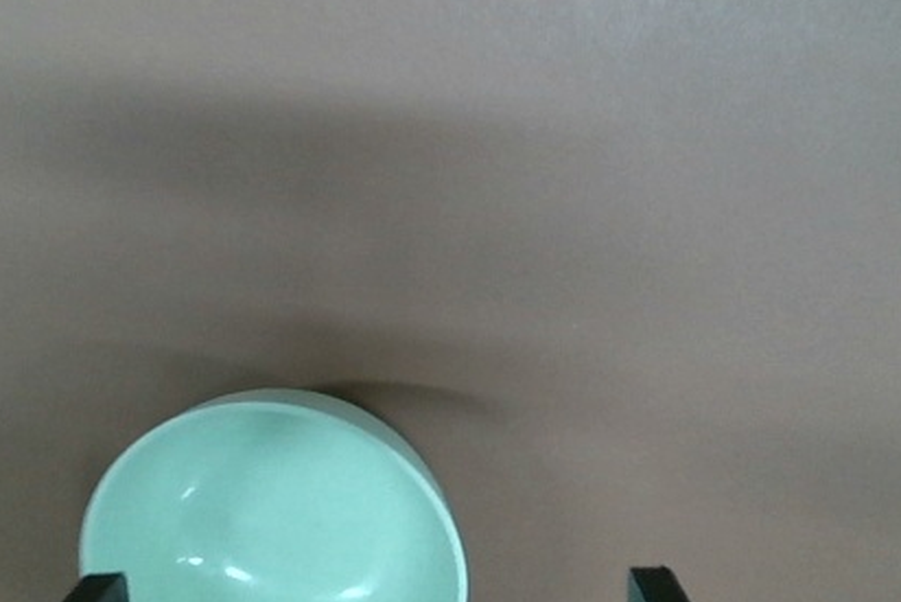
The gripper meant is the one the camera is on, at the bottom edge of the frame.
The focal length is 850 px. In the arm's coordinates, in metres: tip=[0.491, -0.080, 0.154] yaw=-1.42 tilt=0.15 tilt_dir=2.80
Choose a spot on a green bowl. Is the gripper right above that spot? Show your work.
Green bowl: at (281, 530)
Where the gripper would land: (435, 328)
Offset right in the picture ≈ -0.063 m
Offset up in the picture ≈ -0.086 m
Picture right, in the arm's axes = (cos(yaw), sin(yaw)) = (cos(-1.42), sin(-1.42)) = (0.150, -0.989)
Picture up, in the arm's axes = (-sin(yaw), cos(yaw)) = (0.989, 0.150)
Move = offset right · picture right + offset up · picture up = -0.063 · (0.150, -0.989) + (-0.086) · (0.989, 0.150) = (-0.095, 0.049) m
New position = tip + move = (0.491, -0.080) + (-0.095, 0.049) = (0.396, -0.031) m
Distance to move = √((-0.095)² + 0.049²) = 0.107 m
Lined up (within 0.02 m)? 0.107 ≥ 0.02, so no
